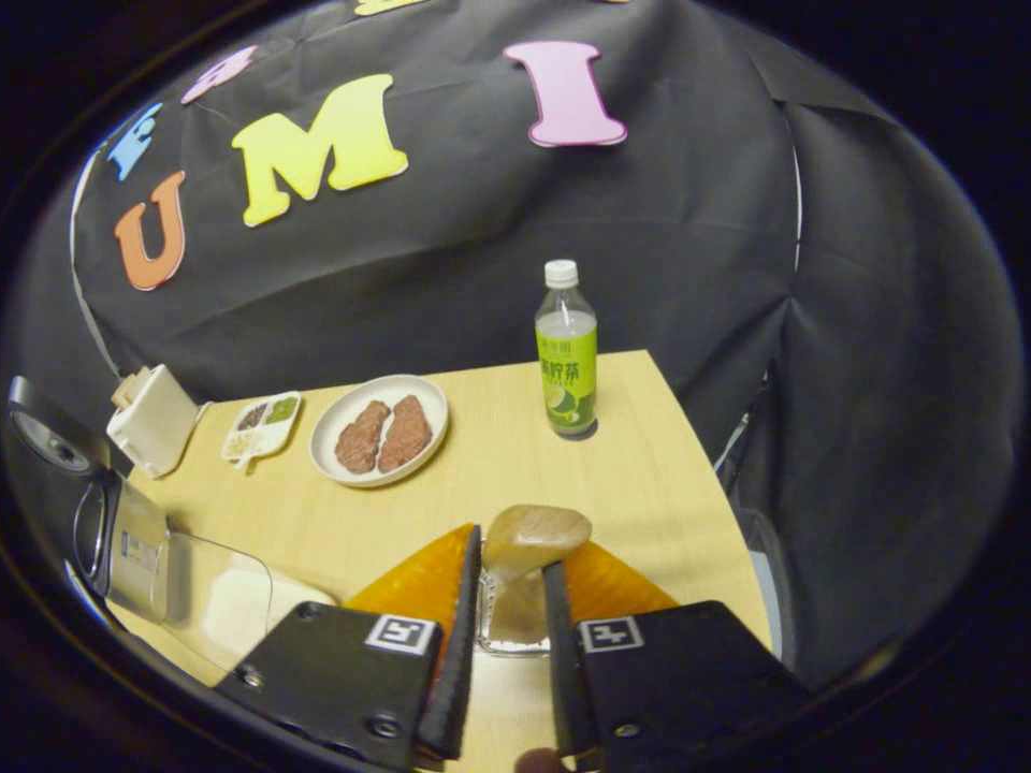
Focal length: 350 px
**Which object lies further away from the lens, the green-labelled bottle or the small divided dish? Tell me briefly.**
The farther one is the small divided dish.

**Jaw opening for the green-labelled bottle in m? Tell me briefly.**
My estimate is 0.058 metres.

